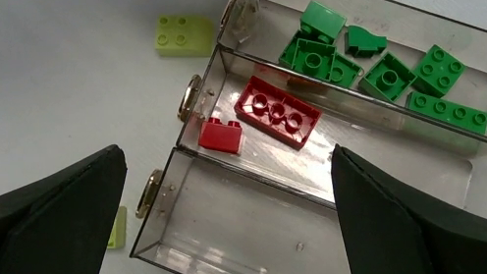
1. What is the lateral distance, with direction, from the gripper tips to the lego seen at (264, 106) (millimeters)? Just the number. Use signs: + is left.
-22
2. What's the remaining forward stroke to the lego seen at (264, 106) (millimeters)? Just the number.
118
